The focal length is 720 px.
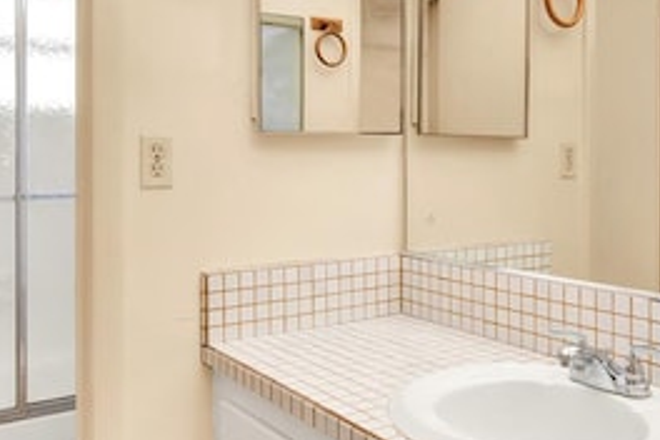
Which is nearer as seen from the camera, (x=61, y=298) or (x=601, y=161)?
(x=601, y=161)

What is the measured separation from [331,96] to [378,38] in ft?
0.73

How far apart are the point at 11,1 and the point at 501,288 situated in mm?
2359

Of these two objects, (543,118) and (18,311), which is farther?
(18,311)

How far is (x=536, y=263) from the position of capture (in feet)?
5.19

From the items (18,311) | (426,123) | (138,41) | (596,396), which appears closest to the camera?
(596,396)

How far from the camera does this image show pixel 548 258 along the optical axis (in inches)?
61.3

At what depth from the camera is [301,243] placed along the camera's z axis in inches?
69.3

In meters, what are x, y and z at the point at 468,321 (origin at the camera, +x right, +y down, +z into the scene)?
(0.33, 0.23, 1.70)

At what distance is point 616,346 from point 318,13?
1.01 metres

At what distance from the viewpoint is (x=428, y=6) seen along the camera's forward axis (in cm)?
183

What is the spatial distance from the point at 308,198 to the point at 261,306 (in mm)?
282

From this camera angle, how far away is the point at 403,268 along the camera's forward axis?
1.91m

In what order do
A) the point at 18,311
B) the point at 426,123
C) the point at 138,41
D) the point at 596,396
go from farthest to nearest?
the point at 18,311, the point at 426,123, the point at 138,41, the point at 596,396

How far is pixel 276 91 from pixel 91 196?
0.47m

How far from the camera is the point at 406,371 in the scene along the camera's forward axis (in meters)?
1.41

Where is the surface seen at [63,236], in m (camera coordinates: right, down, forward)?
(-1.10, 0.05, 3.09)

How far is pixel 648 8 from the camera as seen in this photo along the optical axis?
134 centimetres

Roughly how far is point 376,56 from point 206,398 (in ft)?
3.04

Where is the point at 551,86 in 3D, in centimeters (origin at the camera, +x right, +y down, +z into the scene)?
(50, -31, 157)

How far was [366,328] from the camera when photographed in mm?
1763

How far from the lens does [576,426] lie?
130 centimetres

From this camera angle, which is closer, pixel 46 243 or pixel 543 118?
pixel 543 118
